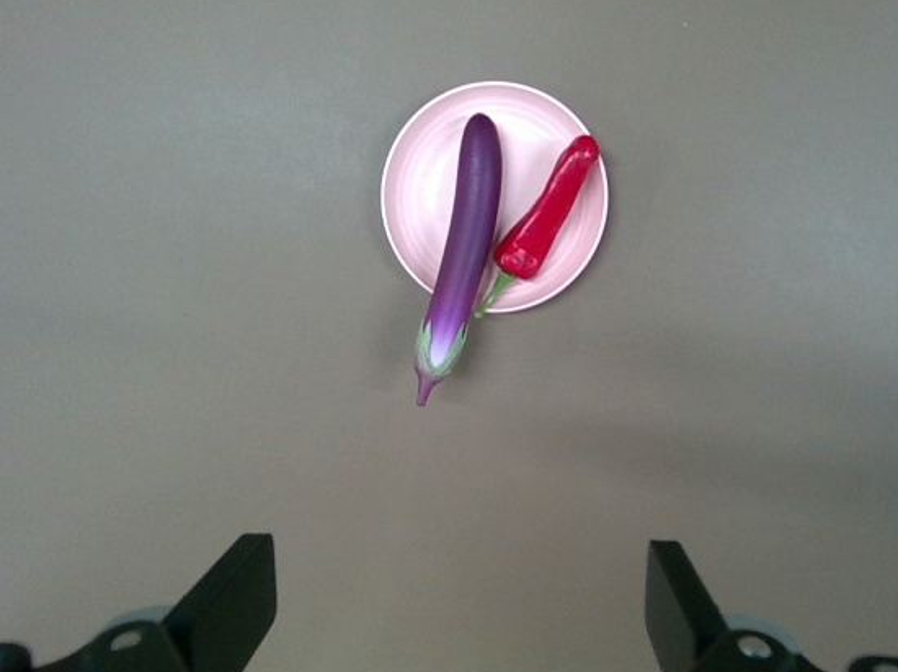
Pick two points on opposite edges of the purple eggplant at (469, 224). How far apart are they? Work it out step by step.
Real span ~ 22.8 cm
Edge pixels: (433, 388), (492, 123)
Apparent span = sqrt((492 - 433)**2 + (388 - 123)**2) = 271 px
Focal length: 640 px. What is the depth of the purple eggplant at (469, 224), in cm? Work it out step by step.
Depth = focal length * real span / apparent span = 640 * 22.8 / 271 = 53.8 cm
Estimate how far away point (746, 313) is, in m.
0.584
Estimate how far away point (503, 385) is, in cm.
60.1
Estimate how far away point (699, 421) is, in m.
0.601
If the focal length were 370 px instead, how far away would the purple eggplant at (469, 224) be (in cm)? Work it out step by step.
Depth = focal length * real span / apparent span = 370 * 22.8 / 271 = 31.1 cm
